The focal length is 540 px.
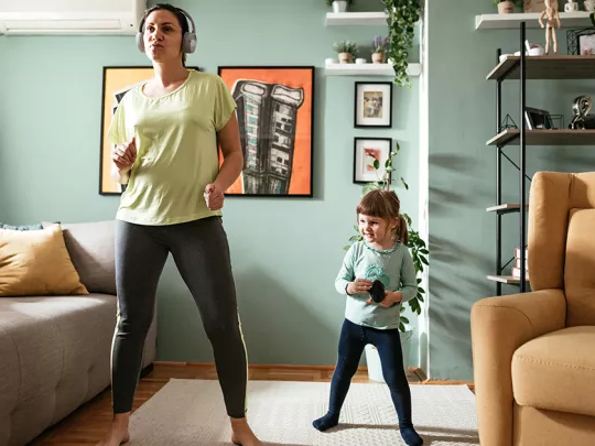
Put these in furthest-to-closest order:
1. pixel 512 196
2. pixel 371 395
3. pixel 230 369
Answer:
pixel 512 196
pixel 371 395
pixel 230 369

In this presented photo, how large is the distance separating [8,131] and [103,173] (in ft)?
2.15

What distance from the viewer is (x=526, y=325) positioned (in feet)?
4.93

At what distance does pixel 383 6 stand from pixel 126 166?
7.05 ft

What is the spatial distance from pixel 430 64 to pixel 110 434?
233cm

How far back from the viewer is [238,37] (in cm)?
312

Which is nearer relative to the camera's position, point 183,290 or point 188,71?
point 188,71

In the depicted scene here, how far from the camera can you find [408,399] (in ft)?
5.95

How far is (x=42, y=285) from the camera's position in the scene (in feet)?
7.46

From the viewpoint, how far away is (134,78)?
3.11 metres

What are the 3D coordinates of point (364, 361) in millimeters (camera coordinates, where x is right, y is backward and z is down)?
(369, -2999, 773)

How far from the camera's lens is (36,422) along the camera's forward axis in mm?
1637

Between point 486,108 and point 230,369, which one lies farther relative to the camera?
point 486,108

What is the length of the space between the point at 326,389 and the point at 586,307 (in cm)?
116

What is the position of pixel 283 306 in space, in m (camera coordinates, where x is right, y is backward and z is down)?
(-0.08, -3.04, 0.48)

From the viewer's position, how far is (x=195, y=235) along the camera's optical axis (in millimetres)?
1532

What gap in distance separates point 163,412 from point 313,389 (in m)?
0.73

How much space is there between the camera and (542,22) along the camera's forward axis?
270cm

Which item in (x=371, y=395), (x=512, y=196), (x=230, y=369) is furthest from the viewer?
(x=512, y=196)

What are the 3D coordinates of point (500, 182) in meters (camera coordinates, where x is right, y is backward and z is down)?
(1.05, -2.82, -0.21)

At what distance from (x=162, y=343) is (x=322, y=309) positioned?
94cm

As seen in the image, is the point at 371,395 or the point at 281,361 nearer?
the point at 371,395

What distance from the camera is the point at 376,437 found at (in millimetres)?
1810
